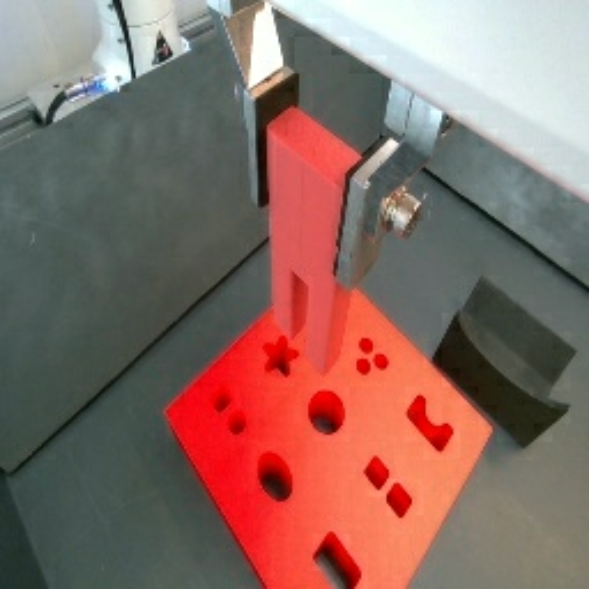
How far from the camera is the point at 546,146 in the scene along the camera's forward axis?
6.5 cm

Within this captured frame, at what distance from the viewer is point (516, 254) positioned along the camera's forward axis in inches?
20.72

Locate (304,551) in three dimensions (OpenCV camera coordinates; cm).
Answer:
(1.4, 15.7, 29.5)

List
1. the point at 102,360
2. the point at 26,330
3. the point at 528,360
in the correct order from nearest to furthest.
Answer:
the point at 26,330 < the point at 102,360 < the point at 528,360

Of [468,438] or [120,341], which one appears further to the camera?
[120,341]

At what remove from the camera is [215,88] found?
1.489ft

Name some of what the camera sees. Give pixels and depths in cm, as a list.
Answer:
- large red block (369, 442): 33.9 cm

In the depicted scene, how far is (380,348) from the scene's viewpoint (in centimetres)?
38.7

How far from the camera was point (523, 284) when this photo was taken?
0.50 metres

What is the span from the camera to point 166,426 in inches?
15.44

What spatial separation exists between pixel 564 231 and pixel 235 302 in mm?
455

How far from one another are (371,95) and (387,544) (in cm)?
49.5

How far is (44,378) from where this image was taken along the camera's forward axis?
358 millimetres

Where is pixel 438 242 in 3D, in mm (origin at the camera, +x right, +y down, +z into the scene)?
(223, -60, 531)

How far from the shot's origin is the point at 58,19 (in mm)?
594

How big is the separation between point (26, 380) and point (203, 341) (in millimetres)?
180

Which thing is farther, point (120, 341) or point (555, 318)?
point (555, 318)

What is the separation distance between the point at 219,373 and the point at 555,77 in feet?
1.11
